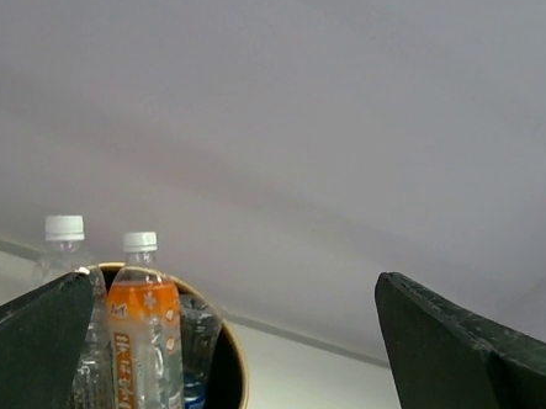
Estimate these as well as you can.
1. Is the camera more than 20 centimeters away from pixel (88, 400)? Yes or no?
yes
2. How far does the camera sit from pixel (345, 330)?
approximately 104.3 centimeters
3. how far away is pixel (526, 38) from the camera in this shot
approximately 71.7 centimeters
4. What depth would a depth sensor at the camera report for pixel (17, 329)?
approximately 10.0 centimeters
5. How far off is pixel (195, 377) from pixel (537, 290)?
approximately 82.5 centimeters
